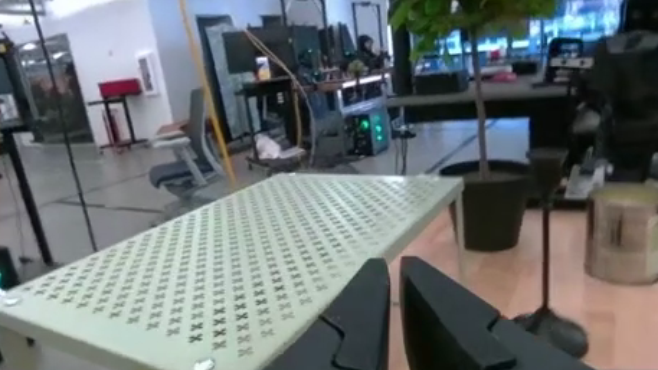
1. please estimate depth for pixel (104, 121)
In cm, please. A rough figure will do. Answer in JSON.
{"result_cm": 553}
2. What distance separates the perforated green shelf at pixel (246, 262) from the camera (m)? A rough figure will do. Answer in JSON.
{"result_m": 0.31}
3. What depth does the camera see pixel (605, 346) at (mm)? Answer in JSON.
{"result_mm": 381}
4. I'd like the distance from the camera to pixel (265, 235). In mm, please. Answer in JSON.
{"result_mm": 352}
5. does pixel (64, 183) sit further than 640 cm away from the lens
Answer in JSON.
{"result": false}
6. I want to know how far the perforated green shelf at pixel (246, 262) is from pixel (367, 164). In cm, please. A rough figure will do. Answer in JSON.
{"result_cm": 385}
